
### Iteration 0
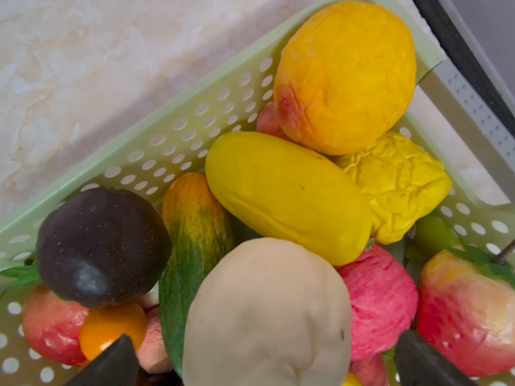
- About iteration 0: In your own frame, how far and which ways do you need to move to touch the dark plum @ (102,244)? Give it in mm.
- left: 74 mm, up: 13 mm, forward: 40 mm
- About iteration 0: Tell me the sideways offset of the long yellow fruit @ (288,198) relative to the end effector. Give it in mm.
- right: 12 mm

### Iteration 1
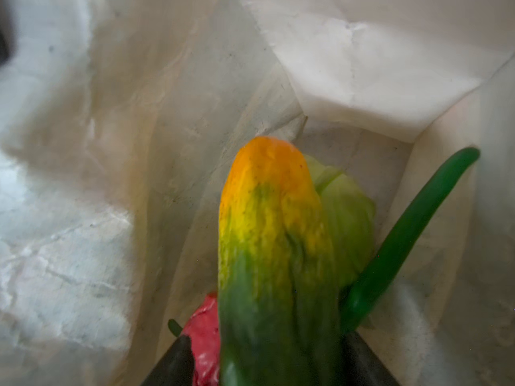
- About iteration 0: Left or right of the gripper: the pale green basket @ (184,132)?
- left
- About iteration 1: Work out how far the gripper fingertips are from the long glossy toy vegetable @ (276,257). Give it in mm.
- 33 mm
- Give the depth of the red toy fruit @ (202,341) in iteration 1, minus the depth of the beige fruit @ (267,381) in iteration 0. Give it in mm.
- 34 mm
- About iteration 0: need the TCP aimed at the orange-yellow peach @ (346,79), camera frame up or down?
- up
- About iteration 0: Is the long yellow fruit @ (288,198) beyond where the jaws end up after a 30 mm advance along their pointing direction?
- yes
